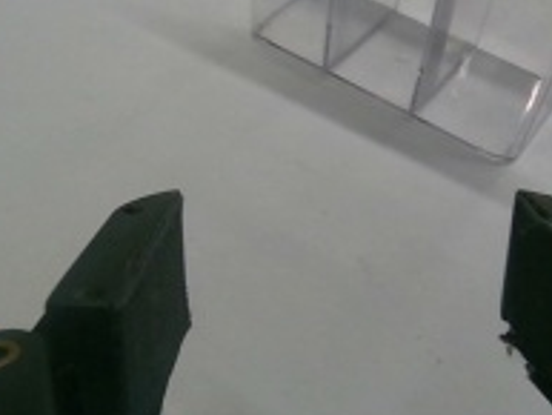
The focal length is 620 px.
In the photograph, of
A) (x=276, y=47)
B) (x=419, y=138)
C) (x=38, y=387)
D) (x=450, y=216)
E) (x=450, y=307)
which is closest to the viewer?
(x=38, y=387)

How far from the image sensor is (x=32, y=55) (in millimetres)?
266

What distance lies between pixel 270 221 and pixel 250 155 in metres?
0.032

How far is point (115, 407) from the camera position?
72mm

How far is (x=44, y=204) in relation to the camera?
0.711 feet

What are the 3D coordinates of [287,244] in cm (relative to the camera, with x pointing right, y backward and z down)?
(0.4, -20.8, 1.2)

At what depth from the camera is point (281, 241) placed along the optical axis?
209 mm

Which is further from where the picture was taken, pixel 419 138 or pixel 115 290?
pixel 419 138

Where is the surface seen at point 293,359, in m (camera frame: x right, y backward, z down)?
(0.005, -0.183, 0.044)

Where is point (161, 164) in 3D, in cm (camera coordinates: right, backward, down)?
(-4.2, -22.9, -1.6)

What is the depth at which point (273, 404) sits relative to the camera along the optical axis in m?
0.175

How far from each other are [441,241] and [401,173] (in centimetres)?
3.2

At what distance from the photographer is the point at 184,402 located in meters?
0.175

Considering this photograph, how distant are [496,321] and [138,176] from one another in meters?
0.131

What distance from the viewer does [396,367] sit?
0.182 m

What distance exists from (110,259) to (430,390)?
0.127 m

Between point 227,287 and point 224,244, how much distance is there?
17mm

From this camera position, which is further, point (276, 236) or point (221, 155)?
point (221, 155)

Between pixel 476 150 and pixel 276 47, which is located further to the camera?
pixel 276 47

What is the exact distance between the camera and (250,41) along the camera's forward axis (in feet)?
0.901

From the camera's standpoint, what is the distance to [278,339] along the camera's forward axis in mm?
187

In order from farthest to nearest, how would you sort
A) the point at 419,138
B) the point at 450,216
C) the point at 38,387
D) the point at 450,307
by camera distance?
the point at 419,138 → the point at 450,216 → the point at 450,307 → the point at 38,387

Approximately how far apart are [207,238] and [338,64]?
0.104 meters
